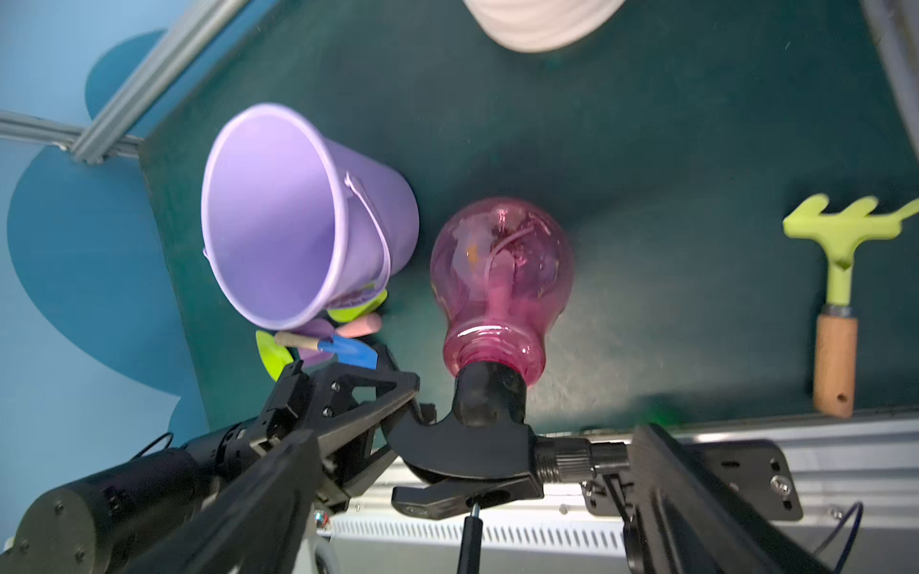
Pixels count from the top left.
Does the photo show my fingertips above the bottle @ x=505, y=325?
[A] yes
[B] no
B
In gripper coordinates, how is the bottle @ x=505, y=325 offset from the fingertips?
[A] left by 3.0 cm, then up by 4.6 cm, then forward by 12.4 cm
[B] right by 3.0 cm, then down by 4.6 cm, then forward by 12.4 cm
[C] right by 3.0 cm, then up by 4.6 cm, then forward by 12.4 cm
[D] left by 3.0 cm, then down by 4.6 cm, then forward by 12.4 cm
B
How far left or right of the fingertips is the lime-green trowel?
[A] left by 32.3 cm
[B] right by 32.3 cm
B
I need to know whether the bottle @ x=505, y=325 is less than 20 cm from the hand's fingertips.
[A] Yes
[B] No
A
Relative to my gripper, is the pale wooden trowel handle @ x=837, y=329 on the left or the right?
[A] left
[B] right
B
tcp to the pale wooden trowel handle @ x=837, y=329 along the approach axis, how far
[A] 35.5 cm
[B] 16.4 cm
B
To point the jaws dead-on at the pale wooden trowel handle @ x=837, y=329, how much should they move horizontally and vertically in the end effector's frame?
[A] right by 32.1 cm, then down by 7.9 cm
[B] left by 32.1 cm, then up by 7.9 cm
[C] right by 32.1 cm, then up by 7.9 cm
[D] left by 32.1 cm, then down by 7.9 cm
A
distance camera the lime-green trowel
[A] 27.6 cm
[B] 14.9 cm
A
